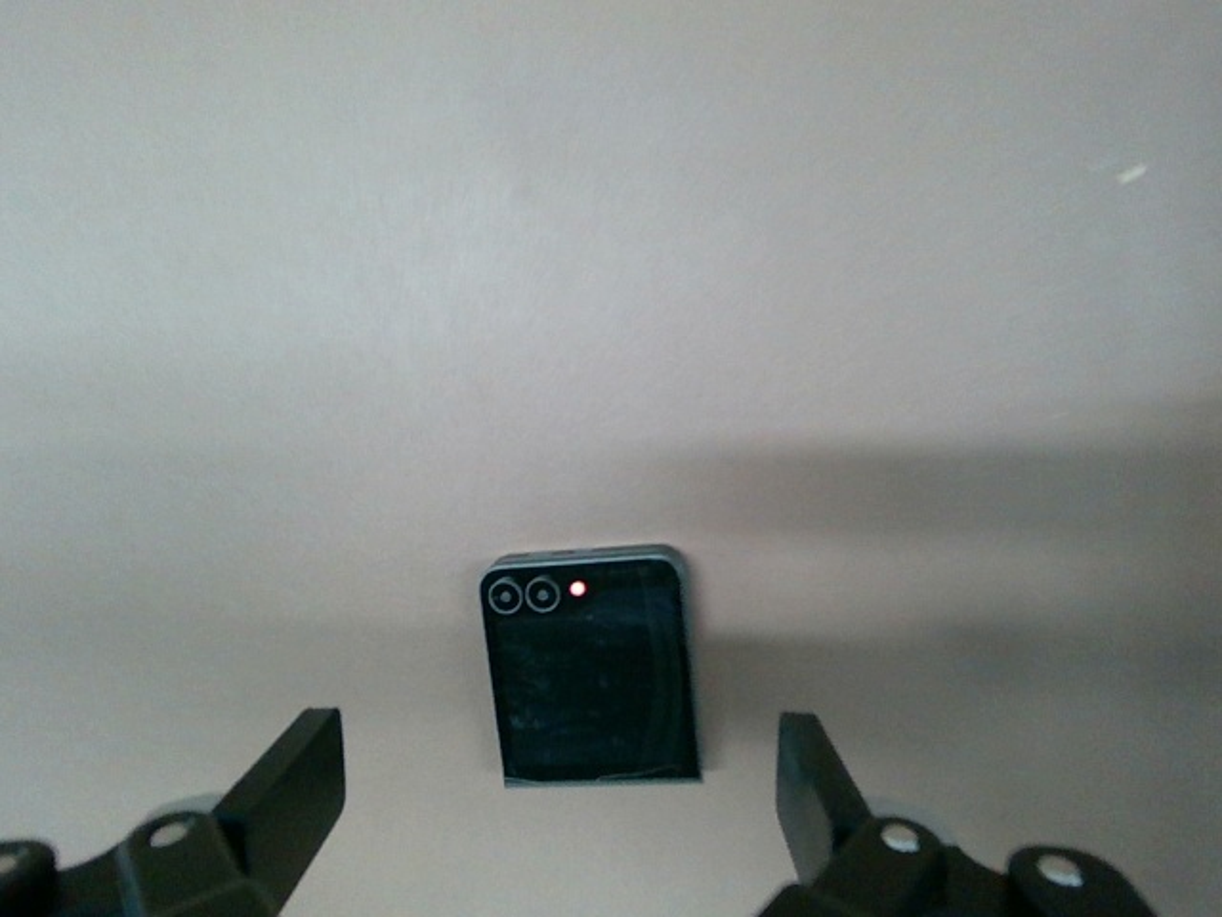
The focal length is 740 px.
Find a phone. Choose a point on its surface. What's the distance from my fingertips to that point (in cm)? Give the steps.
Where the fingertips would meet: at (567, 730), depth ≈ 16.4 cm
Phone: at (583, 625), depth ≈ 25.2 cm
Forward = object depth − fingertip depth = 25.2 − 16.4 = 8.8 cm
Right of the fingertips ≈ 0.0 cm
Down from the fingertips ≈ -0.4 cm
Straight-line distance = √(forward² + right² + down²) = √(8.8² + 0.0² + (-0.4)²) = 8.8 cm
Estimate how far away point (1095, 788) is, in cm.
24.9
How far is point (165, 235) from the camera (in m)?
0.27
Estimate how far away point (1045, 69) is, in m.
0.22
